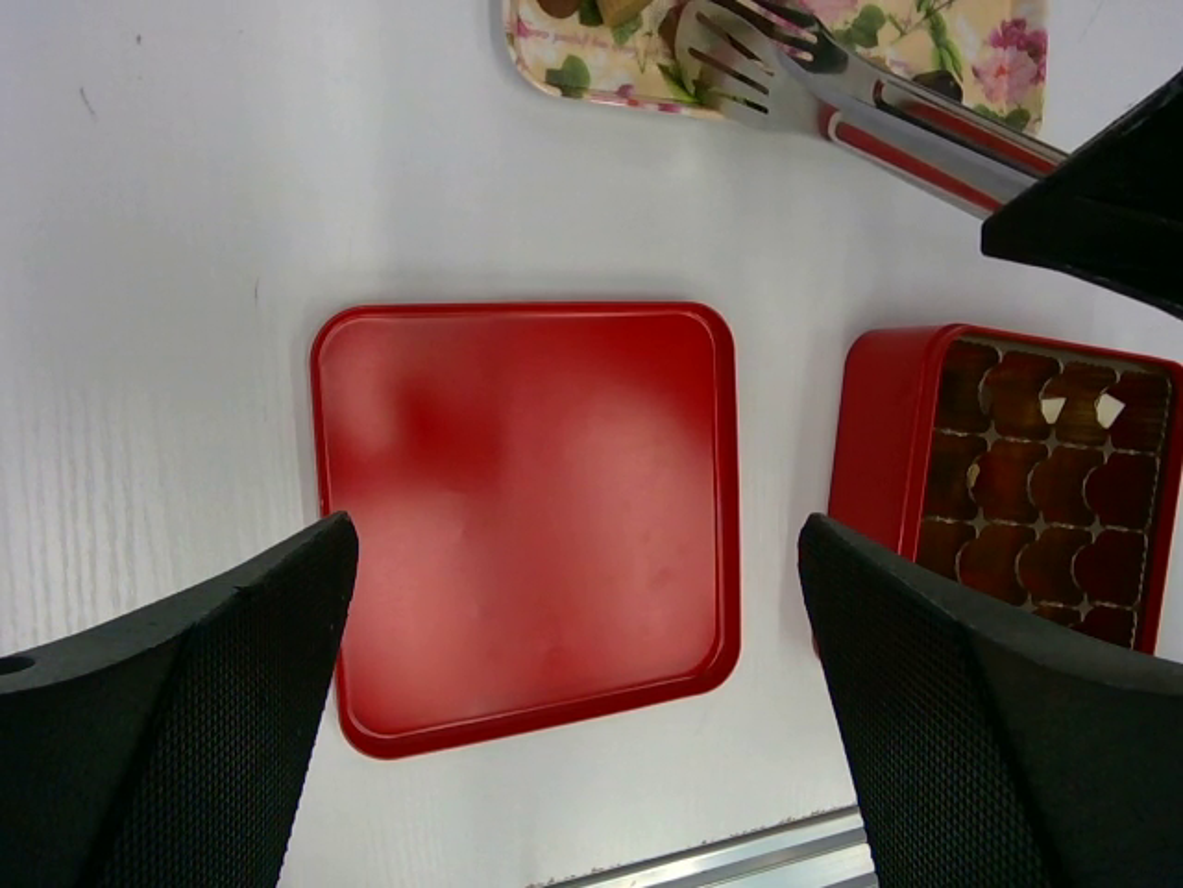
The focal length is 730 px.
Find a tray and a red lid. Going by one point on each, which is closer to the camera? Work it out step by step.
Tray: pixel (987, 41), depth ≈ 38.3 cm
Red lid: pixel (527, 461), depth ≈ 31.7 cm
Comparison: 31.7 < 38.3
Answer: red lid
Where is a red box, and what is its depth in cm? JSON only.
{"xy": [914, 476], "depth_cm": 32.7}
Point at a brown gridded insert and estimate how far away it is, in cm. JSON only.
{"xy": [1041, 494], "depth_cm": 36.8}
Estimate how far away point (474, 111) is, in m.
0.296
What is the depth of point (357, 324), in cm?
28.6
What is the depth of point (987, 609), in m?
0.095
